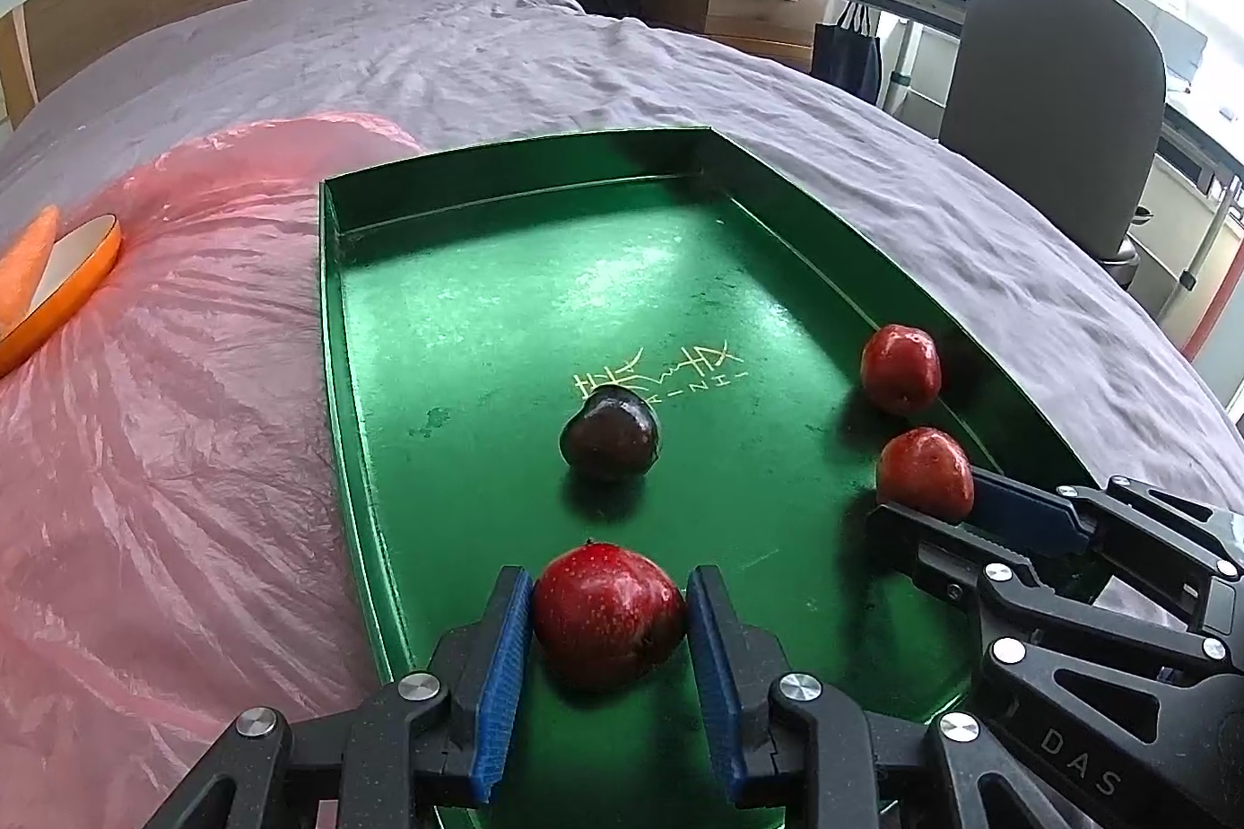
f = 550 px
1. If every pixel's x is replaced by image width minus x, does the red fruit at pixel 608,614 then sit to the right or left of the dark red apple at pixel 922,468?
Right
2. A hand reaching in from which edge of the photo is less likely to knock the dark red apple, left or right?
Left
